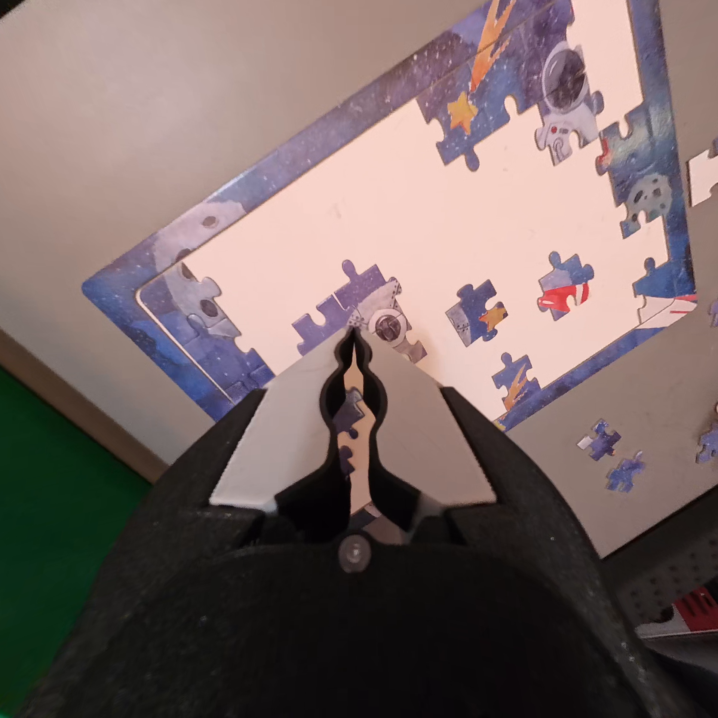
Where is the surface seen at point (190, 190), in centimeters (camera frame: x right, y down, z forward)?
(-7.5, -7.4, 13.3)

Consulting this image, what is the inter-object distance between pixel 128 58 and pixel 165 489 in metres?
0.159

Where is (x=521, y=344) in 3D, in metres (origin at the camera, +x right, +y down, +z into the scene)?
(0.104, -0.009, 0.193)

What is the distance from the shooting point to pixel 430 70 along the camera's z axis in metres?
0.136

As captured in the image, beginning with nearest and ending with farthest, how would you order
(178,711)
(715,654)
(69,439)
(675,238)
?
(178,711) < (69,439) < (675,238) < (715,654)

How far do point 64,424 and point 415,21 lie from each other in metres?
0.248

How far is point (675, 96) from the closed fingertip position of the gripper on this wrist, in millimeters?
210

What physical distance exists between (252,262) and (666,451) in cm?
35.4

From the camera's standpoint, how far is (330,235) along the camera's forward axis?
0.150 metres

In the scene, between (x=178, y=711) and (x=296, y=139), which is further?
(x=296, y=139)

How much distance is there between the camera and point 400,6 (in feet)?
0.414

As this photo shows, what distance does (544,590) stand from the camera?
0.156 ft

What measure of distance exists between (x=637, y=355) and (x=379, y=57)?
0.795 ft

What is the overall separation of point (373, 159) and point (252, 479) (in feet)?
0.480

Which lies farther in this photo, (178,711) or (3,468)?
(3,468)

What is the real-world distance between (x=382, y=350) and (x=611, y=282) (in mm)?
175

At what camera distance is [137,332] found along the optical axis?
14.7cm

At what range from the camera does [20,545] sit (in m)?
0.105

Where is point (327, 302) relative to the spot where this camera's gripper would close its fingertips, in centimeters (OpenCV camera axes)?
(-1.7, -1.6, 0.8)

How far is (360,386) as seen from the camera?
180mm

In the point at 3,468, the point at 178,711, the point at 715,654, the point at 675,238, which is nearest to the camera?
the point at 178,711

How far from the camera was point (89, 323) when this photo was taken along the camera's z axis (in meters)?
0.142

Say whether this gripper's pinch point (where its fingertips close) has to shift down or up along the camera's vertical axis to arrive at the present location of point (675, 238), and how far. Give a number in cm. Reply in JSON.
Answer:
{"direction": "up", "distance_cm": 6.1}

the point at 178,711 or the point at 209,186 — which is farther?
the point at 209,186

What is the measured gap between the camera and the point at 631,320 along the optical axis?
0.204 metres

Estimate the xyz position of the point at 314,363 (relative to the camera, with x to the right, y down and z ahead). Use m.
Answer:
(-0.016, 0.002, 0.107)

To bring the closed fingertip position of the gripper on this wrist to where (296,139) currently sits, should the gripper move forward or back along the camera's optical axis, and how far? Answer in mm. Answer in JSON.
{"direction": "back", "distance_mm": 18}
